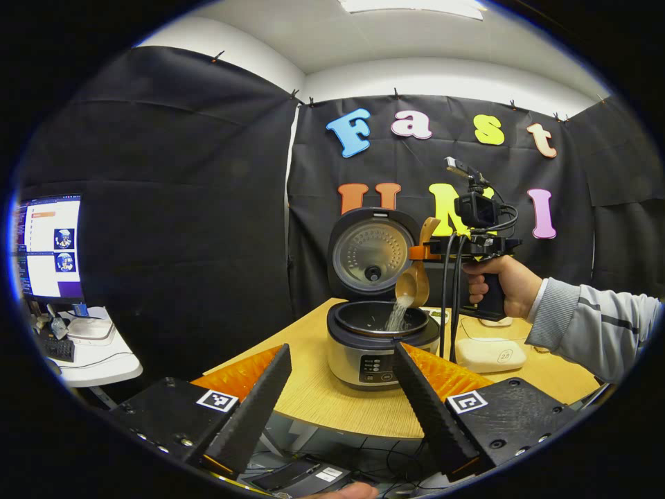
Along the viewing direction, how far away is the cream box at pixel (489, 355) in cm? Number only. 32.4
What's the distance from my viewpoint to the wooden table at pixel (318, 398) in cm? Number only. 32.2
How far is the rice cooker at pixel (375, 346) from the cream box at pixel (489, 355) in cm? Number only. 27.0
